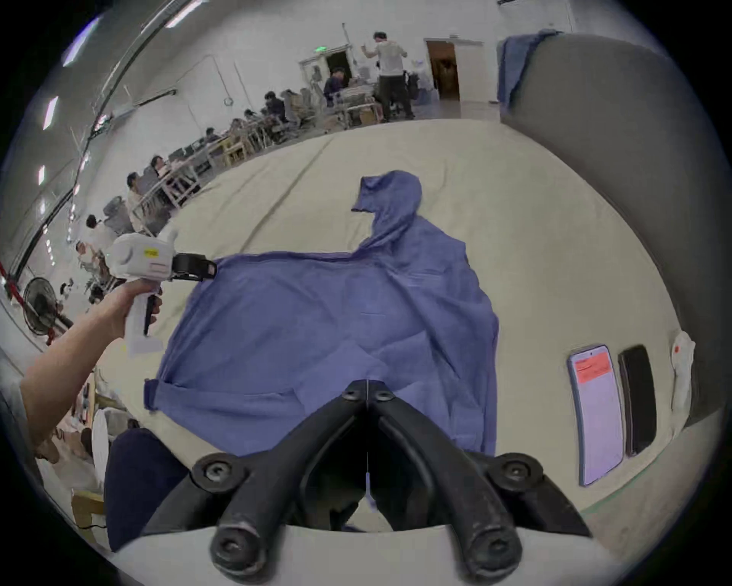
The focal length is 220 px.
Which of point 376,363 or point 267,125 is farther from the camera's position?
point 267,125

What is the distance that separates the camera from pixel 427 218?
372 millimetres

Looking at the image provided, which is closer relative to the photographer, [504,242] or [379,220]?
[504,242]

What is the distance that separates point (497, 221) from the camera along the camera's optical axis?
33.5 cm

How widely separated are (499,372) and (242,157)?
239.17 inches

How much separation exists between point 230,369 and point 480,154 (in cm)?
81.7

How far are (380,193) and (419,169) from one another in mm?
170

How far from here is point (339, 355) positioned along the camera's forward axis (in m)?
0.253

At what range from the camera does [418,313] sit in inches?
10.42

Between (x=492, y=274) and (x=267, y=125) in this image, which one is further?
(x=267, y=125)

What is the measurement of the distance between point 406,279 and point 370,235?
4.60 inches

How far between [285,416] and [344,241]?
293 mm

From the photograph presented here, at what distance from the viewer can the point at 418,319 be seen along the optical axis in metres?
0.263

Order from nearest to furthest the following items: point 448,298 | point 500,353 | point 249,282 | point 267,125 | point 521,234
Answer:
point 500,353
point 448,298
point 521,234
point 249,282
point 267,125

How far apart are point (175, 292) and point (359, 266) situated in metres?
0.505

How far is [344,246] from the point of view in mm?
371

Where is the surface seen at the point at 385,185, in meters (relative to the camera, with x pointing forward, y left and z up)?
(0.441, -0.043, 0.239)

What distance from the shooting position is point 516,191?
14.98 inches

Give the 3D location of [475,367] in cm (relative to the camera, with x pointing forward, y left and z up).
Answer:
(21.3, -12.3, -8.3)

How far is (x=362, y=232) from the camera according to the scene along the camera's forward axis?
38.3 cm

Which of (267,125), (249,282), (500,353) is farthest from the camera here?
(267,125)

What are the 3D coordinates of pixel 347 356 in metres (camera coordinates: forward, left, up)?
(0.249, 0.021, -0.075)

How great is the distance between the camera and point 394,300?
28.4 centimetres
